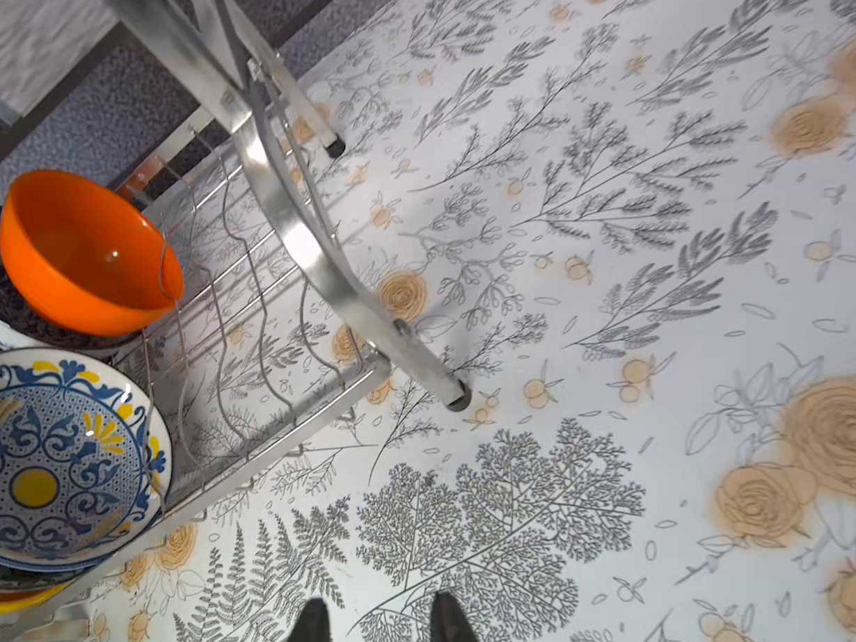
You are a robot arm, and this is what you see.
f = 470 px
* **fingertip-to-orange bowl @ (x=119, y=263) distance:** 33 centimetres
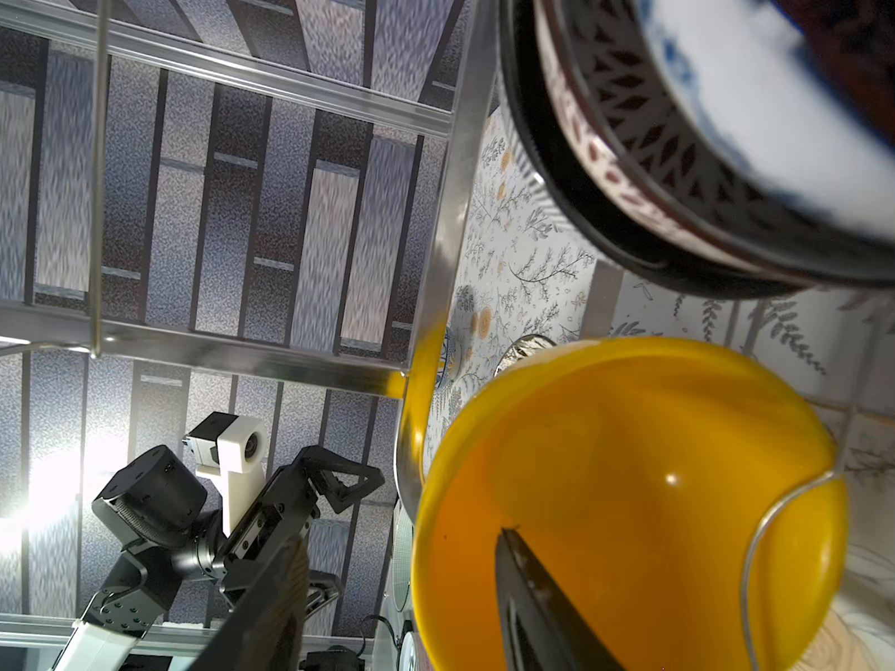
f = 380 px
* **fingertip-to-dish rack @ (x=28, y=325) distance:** 16 centimetres
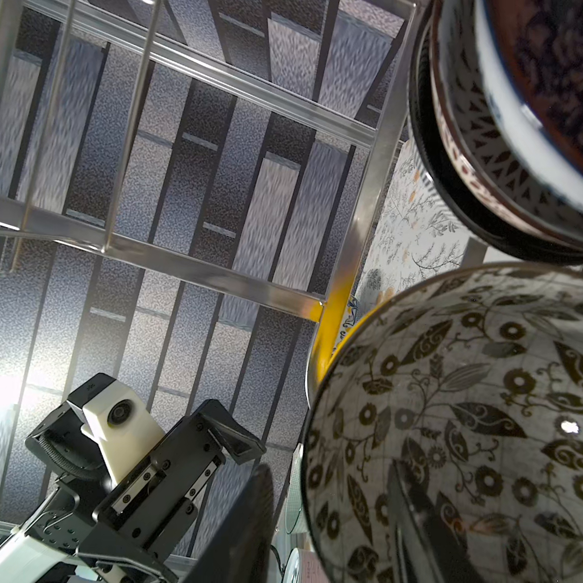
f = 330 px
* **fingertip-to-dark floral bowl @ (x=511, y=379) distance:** 8 centimetres
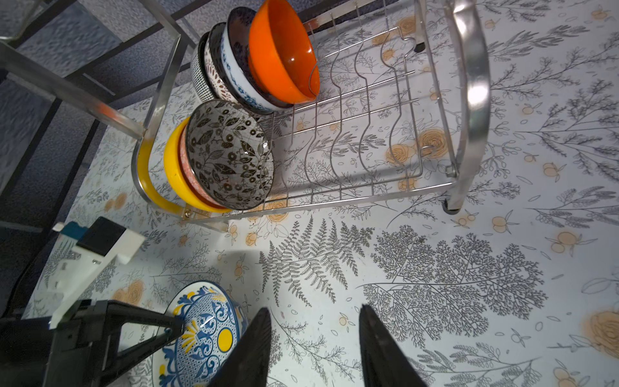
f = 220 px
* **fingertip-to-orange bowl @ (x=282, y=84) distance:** 23 centimetres
